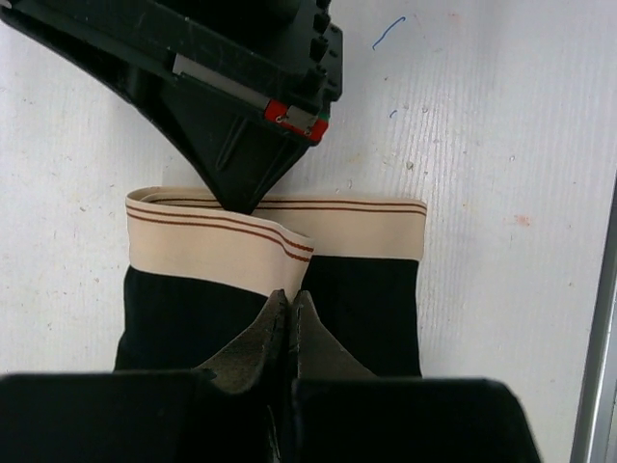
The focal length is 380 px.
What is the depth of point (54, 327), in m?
0.233
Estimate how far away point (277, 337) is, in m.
0.096
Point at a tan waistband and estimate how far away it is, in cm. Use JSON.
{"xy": [183, 235], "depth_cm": 17.6}
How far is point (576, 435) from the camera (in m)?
0.222
